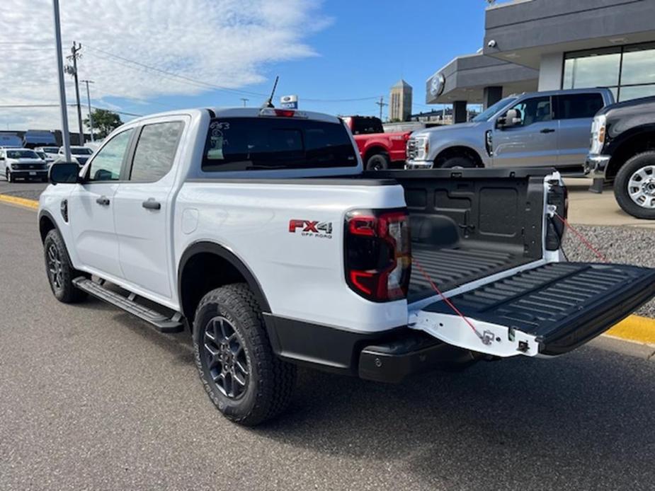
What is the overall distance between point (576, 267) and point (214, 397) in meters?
2.56

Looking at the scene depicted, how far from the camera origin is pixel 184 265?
11.3 ft

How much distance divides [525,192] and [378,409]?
1822mm

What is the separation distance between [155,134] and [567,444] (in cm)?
354

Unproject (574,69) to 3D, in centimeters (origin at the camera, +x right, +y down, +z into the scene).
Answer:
(763, -543, 1622)

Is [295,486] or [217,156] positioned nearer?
[295,486]

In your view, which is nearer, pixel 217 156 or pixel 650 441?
pixel 650 441

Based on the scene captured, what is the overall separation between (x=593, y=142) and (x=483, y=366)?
5016 mm

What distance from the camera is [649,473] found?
107 inches

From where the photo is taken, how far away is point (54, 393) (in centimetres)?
367

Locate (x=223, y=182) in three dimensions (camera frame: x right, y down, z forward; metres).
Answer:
(-0.64, -0.39, 3.23)

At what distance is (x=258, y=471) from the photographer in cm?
279

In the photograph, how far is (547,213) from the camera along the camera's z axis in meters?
3.63

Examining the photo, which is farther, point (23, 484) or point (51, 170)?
point (51, 170)

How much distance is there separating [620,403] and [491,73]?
77.4 ft

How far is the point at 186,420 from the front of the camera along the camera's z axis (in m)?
3.31

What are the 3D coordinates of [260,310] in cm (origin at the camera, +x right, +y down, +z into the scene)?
(-38, 37, 300)

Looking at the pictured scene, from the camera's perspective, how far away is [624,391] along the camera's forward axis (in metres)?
3.65

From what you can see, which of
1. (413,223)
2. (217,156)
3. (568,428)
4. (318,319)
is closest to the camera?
(318,319)

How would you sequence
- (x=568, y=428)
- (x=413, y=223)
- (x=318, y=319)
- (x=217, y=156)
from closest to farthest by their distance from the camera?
(x=318, y=319), (x=568, y=428), (x=217, y=156), (x=413, y=223)

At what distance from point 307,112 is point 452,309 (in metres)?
2.50

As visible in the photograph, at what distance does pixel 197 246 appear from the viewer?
330 centimetres

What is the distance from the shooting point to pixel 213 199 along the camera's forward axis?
3.21 meters
